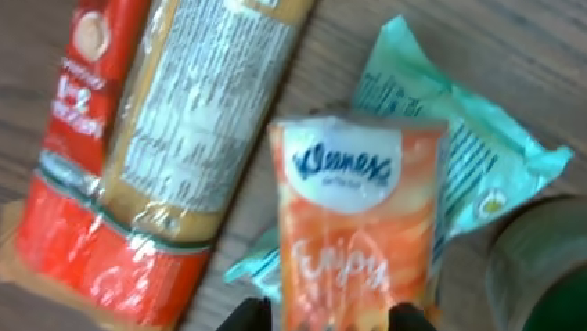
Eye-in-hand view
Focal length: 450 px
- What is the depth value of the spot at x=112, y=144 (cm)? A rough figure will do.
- around 18 cm
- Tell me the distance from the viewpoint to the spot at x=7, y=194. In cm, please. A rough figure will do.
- around 24 cm
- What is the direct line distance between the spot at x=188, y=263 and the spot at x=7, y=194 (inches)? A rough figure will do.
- around 4 in
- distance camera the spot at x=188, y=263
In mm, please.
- around 195 mm
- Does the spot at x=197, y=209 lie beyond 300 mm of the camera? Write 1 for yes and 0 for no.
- 0
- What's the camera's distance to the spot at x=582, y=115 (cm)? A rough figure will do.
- around 16 cm
